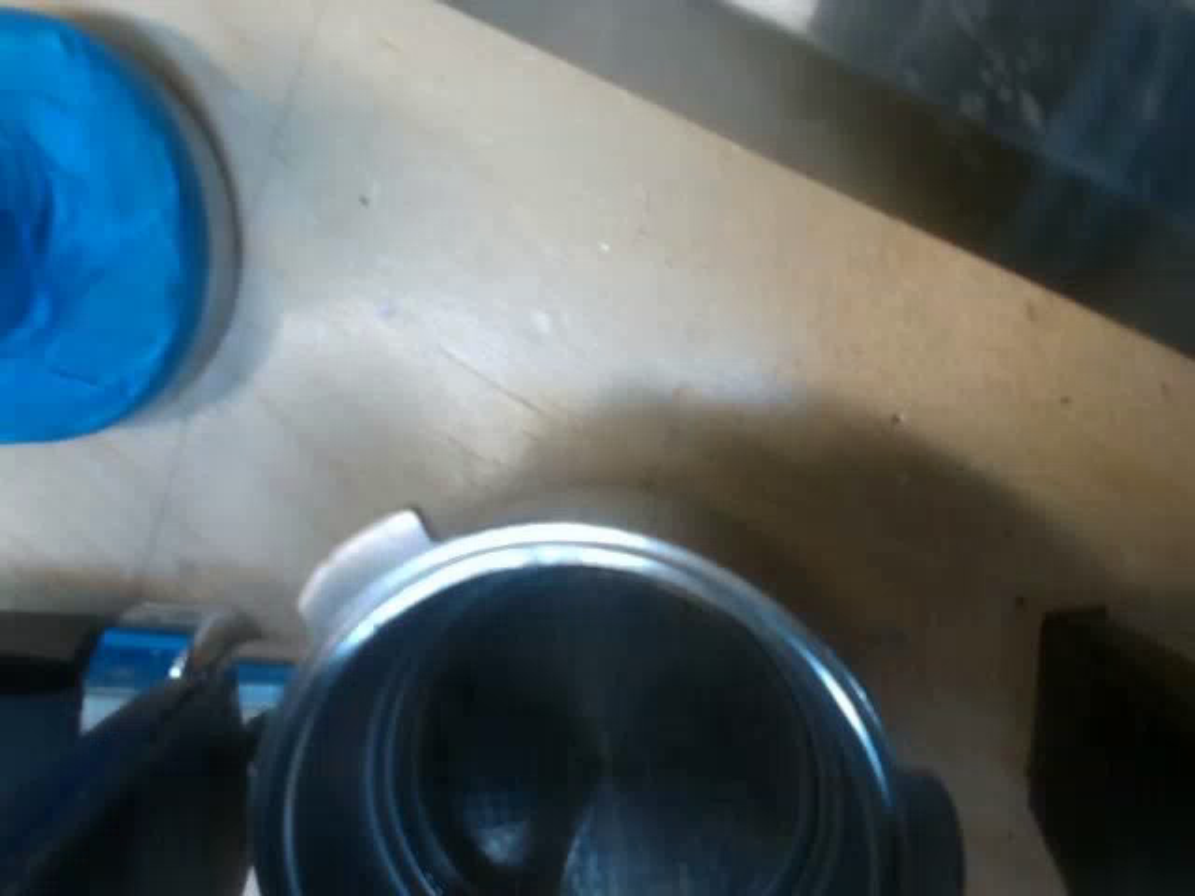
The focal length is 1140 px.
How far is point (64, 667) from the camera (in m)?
0.130
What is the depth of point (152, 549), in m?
0.149
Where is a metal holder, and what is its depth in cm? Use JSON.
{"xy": [579, 728], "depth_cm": 12.5}
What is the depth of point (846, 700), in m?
0.109
